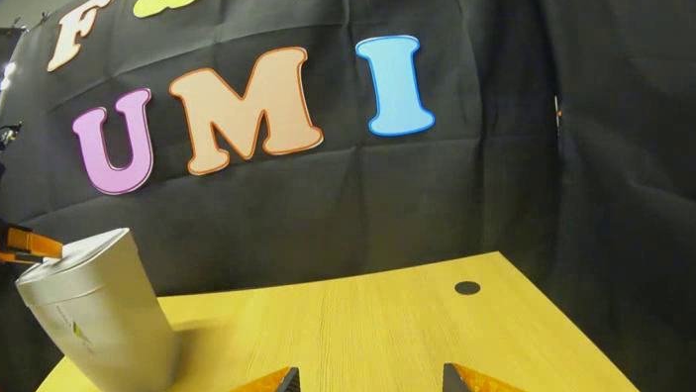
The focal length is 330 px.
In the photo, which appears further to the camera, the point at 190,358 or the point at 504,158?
the point at 504,158

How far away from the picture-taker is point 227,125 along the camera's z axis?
2.441ft

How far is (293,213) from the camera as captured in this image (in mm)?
793

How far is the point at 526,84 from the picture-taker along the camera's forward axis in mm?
734

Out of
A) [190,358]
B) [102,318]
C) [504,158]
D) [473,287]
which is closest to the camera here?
[102,318]

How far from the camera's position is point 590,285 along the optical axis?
685mm

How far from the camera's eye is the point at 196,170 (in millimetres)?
762

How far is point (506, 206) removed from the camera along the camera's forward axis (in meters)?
0.80

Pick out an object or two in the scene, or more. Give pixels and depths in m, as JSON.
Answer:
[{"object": "bin", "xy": [100, 316], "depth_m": 0.341}]

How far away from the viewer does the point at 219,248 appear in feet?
2.63

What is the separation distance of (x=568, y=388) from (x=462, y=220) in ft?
1.83

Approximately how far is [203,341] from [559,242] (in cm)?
97.9

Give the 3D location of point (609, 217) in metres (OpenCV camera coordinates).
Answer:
(0.643, 0.019, 0.619)

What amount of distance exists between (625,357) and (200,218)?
1.22m

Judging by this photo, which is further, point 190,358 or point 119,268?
point 190,358

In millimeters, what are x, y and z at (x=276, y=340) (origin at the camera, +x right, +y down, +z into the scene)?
(-137, 298, 542)

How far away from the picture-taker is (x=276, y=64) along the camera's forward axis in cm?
72.0

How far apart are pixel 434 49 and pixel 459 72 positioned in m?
0.09
